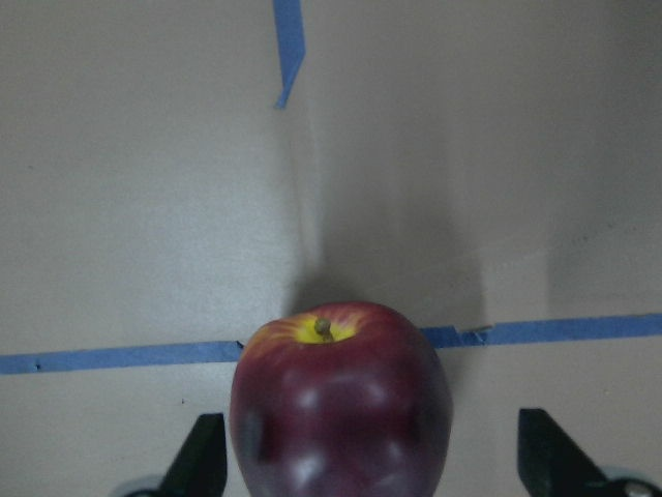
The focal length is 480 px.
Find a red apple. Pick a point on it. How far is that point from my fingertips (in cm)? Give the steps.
Where the fingertips would meet: at (368, 421), depth ~ 16.0 cm
Red apple: at (341, 409), depth ~ 14.2 cm
Forward = object depth - fingertip depth = 14.2 - 16.0 = -1.8 cm
Right of the fingertips ~ -0.9 cm
Down from the fingertips ~ -1.0 cm
Distance = sqrt(forward**2 + right**2 + down**2) = sqrt((-1.8)**2 + (-0.9)**2 + (-1.0)**2) = 2.2 cm
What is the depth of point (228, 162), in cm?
19.0
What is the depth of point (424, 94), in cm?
17.6
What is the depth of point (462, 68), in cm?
17.3
